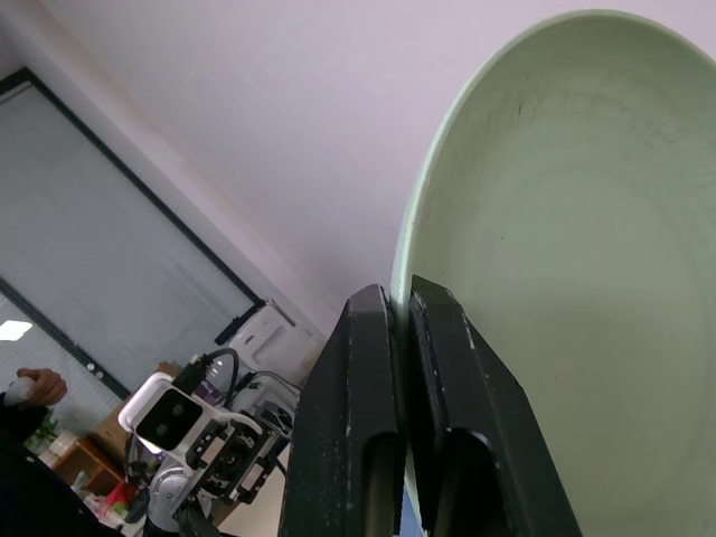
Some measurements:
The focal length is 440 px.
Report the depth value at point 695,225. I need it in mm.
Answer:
roughly 157 mm
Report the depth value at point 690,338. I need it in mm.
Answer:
roughly 149 mm
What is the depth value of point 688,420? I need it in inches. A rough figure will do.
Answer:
roughly 6 in
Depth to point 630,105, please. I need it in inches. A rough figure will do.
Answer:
roughly 6 in
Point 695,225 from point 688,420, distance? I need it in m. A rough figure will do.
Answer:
roughly 0.07 m
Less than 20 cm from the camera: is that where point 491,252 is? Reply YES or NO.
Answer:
YES
